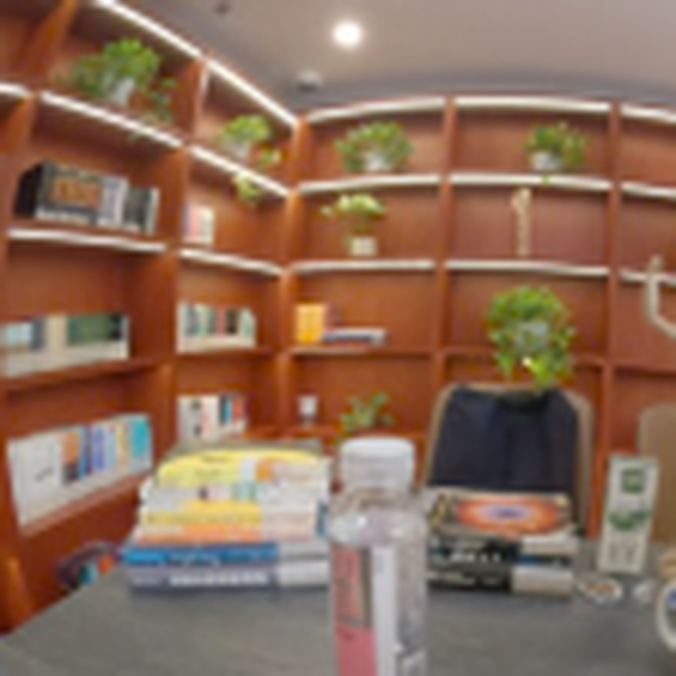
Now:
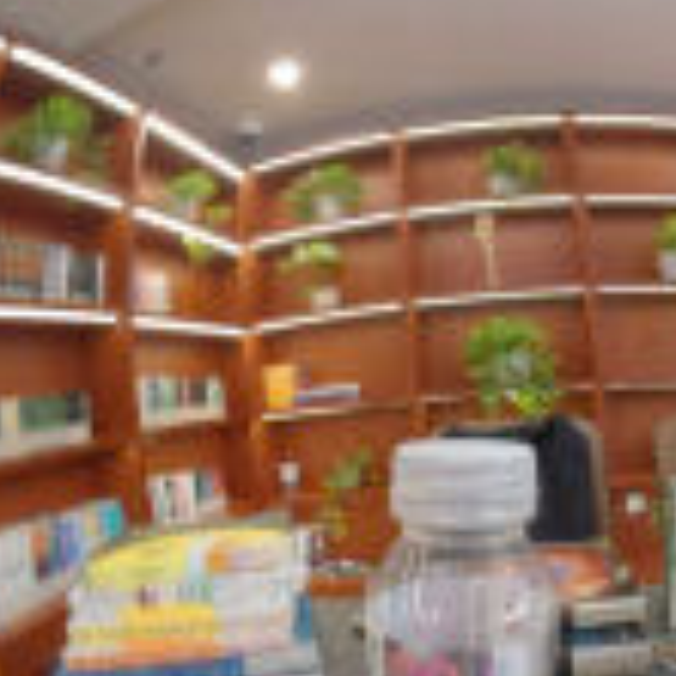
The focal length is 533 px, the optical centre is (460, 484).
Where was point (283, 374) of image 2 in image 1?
[314, 313]
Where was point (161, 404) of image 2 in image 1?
[196, 331]
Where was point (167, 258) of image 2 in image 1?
[217, 194]
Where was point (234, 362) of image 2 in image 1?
[269, 296]
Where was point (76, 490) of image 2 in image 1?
[109, 403]
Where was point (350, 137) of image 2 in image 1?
[404, 98]
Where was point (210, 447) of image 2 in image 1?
[237, 374]
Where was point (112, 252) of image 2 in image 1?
[166, 186]
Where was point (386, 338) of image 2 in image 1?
[416, 290]
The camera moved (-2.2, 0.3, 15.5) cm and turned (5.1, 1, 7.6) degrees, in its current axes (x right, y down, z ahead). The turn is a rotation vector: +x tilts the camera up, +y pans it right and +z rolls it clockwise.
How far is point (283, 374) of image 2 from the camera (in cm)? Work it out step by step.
Match in image 1: (314, 313)
Lens distortion: too large to triangulate
Depth ≈ 253.6 cm
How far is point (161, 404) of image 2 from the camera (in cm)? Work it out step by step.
Match in image 1: (196, 331)
Lens distortion: too large to triangulate
Depth ≈ 201.0 cm
